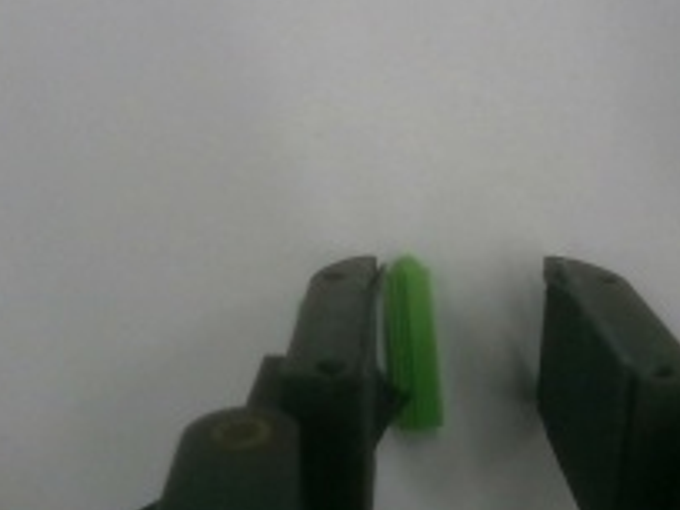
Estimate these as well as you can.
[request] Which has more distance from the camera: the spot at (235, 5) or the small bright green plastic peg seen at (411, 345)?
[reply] the spot at (235, 5)
